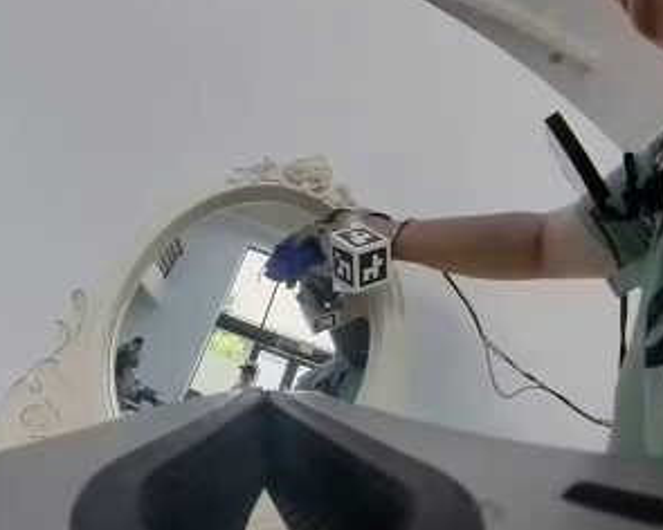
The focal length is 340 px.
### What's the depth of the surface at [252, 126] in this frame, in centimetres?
Its depth is about 73.4 cm.

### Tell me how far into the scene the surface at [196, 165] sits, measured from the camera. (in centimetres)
The surface at [196, 165] sits about 65.7 cm away.

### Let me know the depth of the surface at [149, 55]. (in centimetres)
Maybe 76.0 cm.

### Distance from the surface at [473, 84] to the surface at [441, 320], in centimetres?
Just about 83.4 cm.

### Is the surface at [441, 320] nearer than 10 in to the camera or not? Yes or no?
No.

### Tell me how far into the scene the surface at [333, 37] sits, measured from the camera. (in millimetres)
965 mm or so.

